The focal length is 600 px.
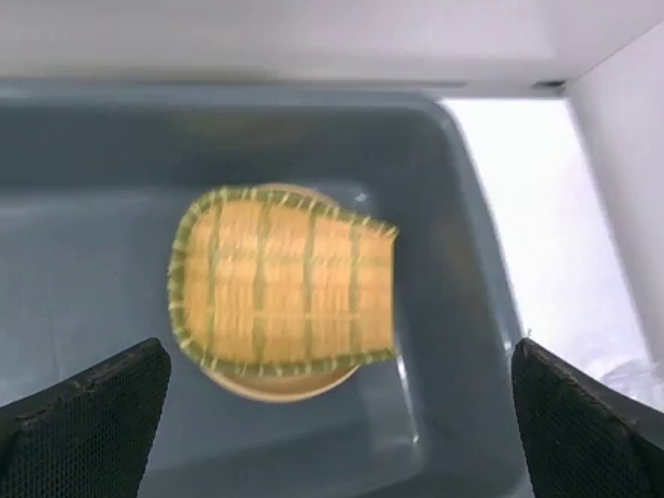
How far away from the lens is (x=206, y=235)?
21.12 inches

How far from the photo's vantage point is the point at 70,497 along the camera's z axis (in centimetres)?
9.9

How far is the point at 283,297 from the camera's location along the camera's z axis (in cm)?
55.8

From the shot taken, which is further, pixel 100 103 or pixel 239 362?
pixel 239 362

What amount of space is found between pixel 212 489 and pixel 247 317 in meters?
0.152

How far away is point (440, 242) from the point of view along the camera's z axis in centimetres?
55.8

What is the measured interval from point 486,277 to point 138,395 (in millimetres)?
424

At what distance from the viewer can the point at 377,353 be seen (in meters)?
0.550

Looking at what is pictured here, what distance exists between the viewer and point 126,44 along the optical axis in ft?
1.771

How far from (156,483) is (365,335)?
221 millimetres

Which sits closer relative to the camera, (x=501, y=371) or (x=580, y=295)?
(x=501, y=371)

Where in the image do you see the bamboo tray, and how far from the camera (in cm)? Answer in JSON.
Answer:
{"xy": [282, 300], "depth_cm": 55.7}

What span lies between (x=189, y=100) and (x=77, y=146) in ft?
0.311

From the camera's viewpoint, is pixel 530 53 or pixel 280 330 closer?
pixel 280 330

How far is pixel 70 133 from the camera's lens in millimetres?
452

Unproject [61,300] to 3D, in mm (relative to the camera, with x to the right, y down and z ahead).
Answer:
(-226, 44, 505)

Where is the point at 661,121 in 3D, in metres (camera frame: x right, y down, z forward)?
(0.422, -0.163, 0.745)

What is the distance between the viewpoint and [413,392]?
23.58 inches
